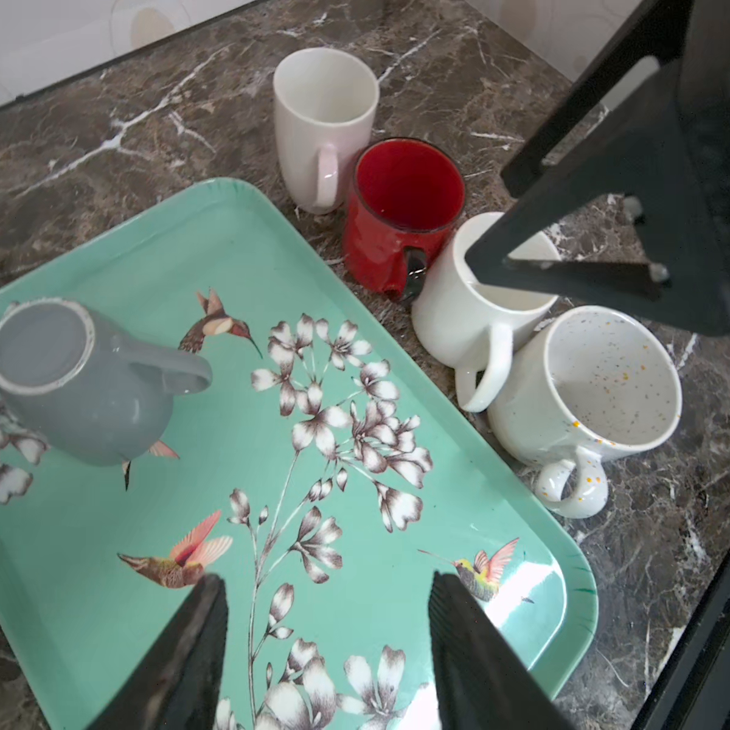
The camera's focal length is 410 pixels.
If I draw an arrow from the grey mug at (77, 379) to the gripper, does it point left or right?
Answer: Right
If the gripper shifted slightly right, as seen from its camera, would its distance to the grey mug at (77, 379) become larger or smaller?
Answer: Larger
